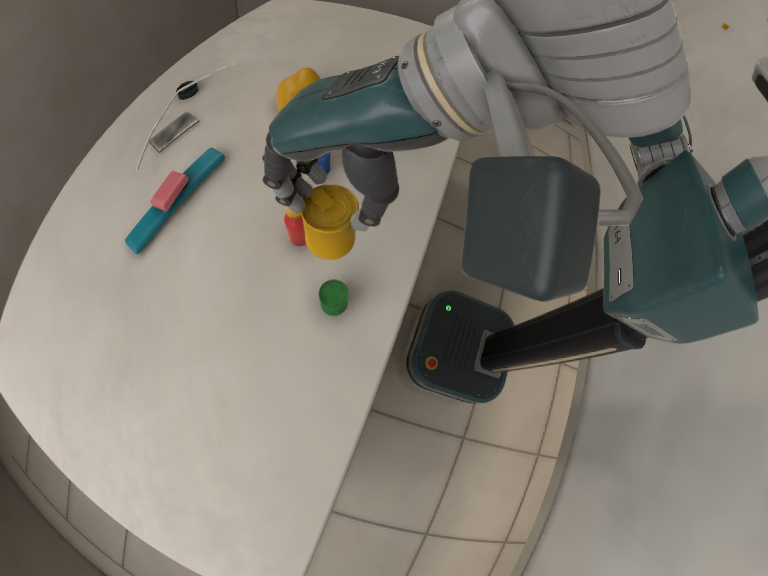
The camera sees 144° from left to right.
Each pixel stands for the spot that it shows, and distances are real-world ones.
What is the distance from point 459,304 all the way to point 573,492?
0.818m

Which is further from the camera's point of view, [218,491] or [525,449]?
[525,449]

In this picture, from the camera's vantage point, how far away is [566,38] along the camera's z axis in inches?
2.42

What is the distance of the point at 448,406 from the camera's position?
4.170 feet

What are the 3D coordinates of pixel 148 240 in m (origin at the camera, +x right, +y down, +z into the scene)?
(-0.496, -0.100, 0.506)

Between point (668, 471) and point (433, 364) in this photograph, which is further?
point (433, 364)

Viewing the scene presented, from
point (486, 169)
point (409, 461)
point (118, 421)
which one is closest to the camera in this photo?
point (486, 169)

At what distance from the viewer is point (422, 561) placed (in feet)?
3.317

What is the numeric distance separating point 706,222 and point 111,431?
979 millimetres

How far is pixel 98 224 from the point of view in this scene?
50.2 centimetres

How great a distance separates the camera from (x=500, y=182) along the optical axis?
0.051m

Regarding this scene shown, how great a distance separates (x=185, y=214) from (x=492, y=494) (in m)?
1.600

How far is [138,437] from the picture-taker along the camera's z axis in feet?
1.302

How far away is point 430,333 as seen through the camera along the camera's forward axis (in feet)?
3.651

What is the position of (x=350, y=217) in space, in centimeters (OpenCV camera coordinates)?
(-2.8, -5.9, 25.1)

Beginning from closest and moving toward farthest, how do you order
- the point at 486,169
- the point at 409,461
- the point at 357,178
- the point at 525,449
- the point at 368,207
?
the point at 486,169, the point at 357,178, the point at 368,207, the point at 409,461, the point at 525,449

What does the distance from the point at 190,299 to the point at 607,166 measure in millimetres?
1682

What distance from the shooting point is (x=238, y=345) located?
0.490 m

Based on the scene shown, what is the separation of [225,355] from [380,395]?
2.874 ft

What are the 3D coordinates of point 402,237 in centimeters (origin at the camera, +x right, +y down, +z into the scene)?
(3.7, -10.1, 60.4)

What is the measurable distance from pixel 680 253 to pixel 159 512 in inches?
35.69

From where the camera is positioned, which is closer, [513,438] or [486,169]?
[486,169]

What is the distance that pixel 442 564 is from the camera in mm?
1013
